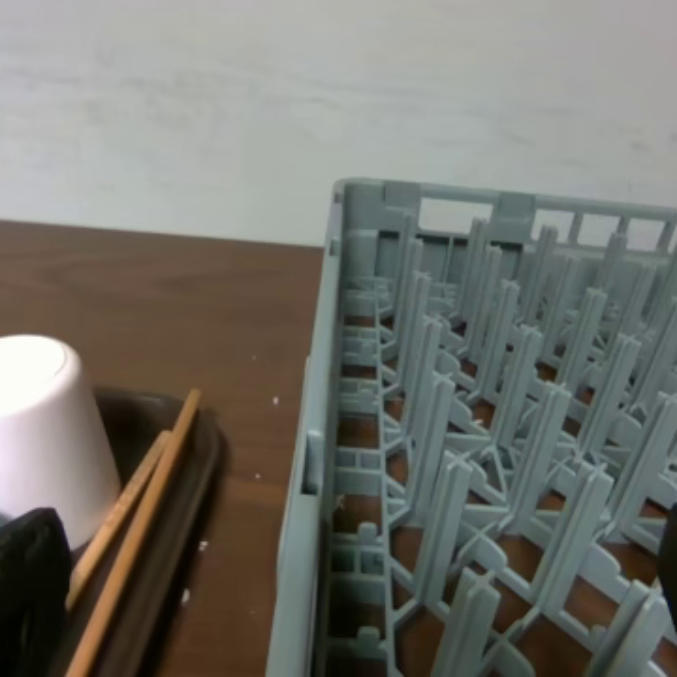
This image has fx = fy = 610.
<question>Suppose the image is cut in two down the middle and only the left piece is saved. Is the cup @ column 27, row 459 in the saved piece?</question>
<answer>yes</answer>
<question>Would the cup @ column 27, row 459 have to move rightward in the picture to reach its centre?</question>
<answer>yes</answer>
